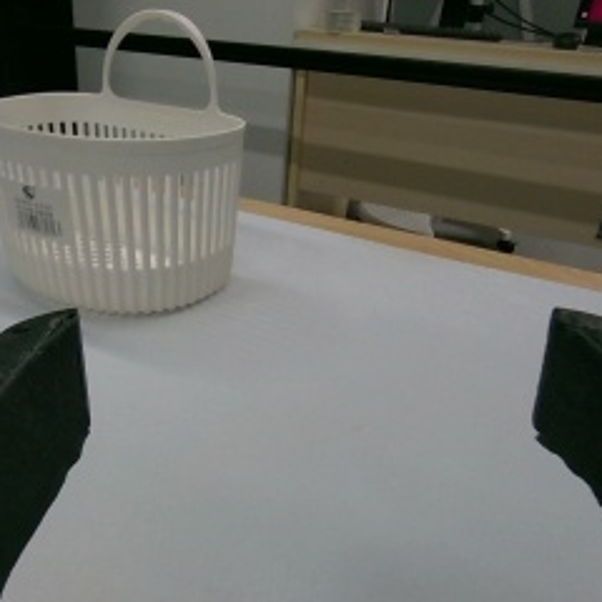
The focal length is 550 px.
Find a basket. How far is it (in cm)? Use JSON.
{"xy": [111, 169], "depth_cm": 26.3}
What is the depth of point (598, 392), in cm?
8.3
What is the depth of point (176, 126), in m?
0.353
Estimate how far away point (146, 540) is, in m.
0.180
